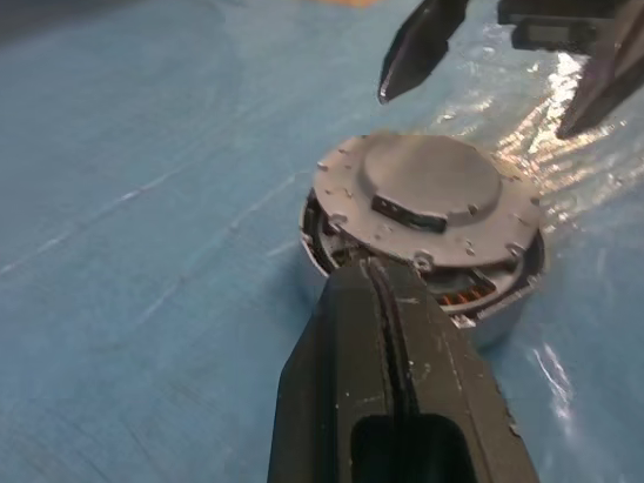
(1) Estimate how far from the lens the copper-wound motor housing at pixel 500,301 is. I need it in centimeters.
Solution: 16.0 centimeters
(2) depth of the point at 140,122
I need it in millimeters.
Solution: 304 millimeters
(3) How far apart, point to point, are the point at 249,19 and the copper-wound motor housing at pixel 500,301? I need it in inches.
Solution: 16.4 inches
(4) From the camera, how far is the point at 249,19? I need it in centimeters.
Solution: 46.5 centimeters
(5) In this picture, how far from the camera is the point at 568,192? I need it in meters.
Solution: 0.257 meters
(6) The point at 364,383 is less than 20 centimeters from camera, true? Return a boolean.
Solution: true
